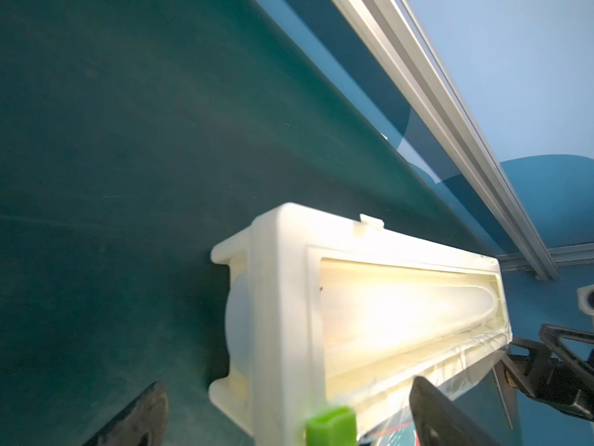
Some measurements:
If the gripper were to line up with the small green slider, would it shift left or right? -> right
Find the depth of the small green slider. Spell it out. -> three inches
